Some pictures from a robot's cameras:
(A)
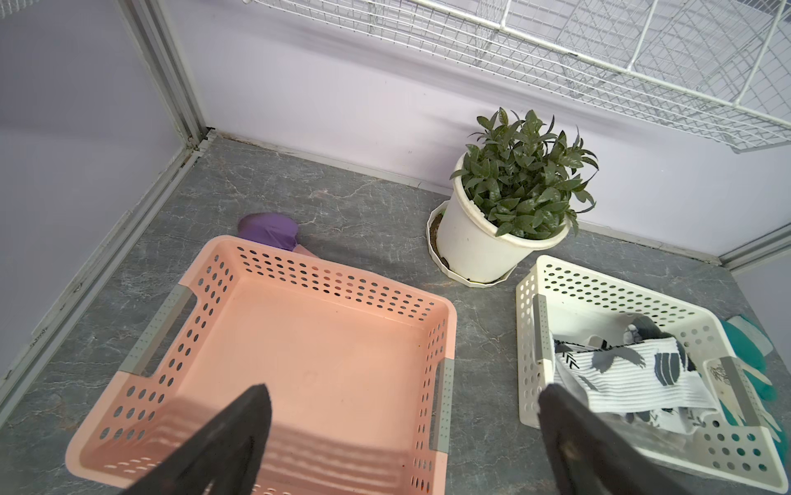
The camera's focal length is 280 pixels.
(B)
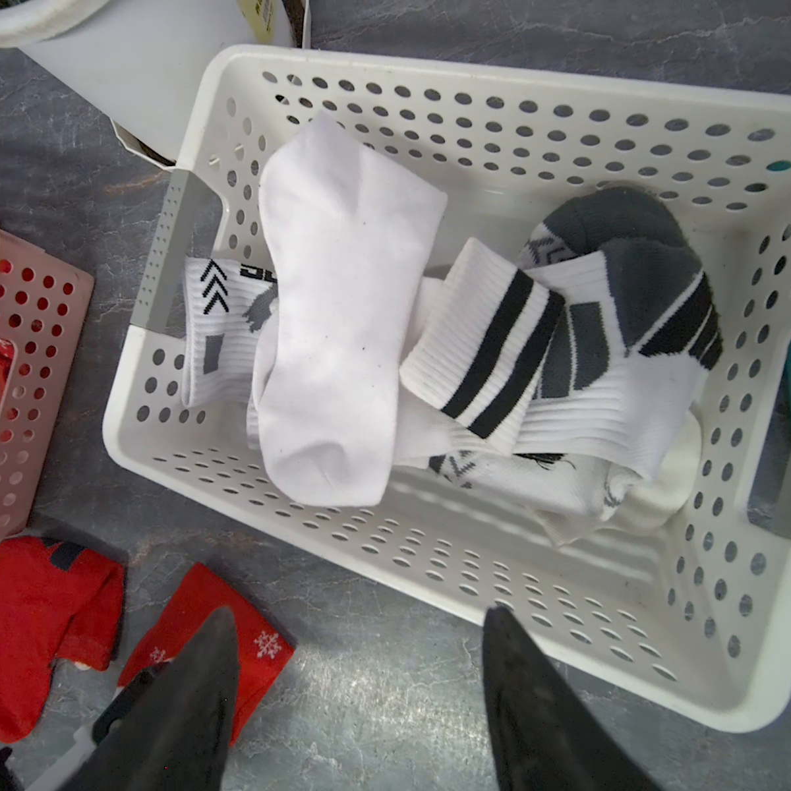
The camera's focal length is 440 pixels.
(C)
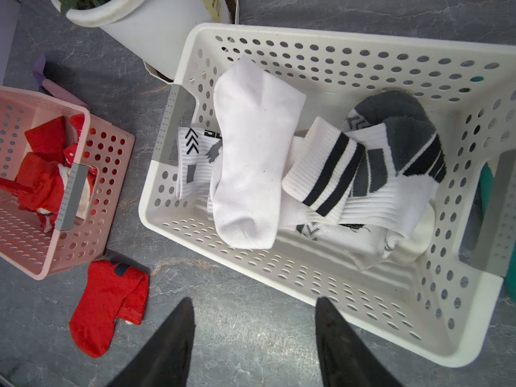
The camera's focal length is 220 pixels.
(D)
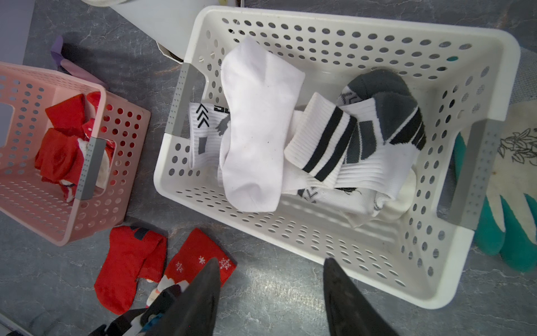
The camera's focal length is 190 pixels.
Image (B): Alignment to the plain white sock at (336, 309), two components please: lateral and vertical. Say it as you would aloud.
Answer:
Zero inches to the left, one inch up
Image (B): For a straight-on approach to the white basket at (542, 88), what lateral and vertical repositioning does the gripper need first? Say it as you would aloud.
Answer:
Three inches to the right, four inches up
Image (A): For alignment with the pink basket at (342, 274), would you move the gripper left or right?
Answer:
Left
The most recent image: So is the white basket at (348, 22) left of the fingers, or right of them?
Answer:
Right
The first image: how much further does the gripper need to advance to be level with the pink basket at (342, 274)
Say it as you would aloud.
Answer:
Nine inches
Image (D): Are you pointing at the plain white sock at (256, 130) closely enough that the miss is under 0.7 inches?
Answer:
No
